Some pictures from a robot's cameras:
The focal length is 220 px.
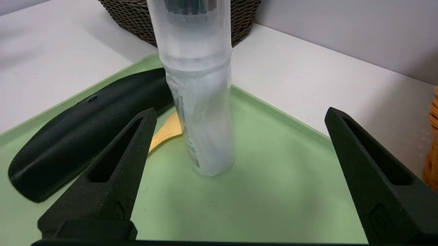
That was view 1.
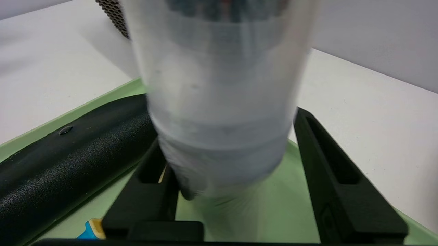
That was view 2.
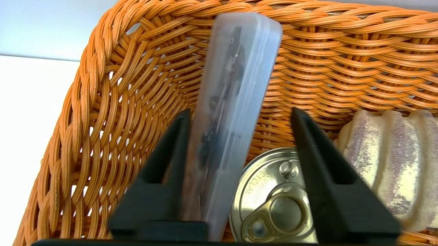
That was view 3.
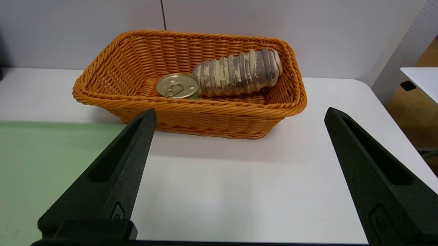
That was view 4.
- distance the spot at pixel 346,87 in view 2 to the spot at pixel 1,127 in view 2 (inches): 15
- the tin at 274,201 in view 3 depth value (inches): 5
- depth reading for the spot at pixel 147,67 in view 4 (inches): 17
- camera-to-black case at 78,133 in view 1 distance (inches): 8
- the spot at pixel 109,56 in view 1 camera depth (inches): 14
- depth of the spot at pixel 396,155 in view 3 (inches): 4
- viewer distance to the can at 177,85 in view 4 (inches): 14
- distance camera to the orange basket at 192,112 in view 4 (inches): 11
